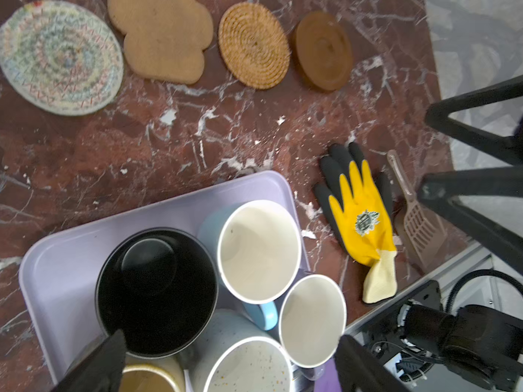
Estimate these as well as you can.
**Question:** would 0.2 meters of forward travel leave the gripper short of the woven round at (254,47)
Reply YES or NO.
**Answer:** YES

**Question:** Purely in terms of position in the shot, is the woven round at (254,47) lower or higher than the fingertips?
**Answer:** higher

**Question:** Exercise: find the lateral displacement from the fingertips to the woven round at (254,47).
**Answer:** right by 1.5 inches

